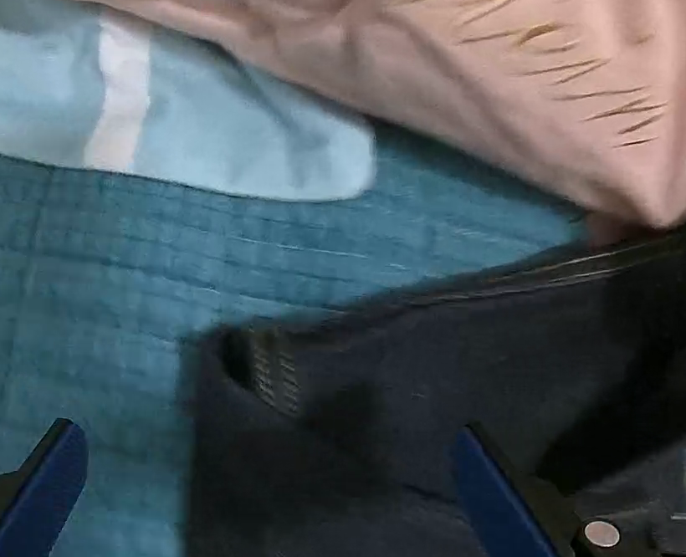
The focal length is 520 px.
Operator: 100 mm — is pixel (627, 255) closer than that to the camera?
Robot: no
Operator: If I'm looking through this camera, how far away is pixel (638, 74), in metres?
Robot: 0.115 m.
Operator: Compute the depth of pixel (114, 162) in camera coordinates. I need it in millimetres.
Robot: About 148 mm from the camera.
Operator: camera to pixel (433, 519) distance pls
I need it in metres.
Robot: The depth is 0.142 m.
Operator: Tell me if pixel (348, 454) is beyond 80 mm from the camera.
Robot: yes
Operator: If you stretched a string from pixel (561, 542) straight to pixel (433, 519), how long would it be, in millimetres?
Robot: About 77 mm.
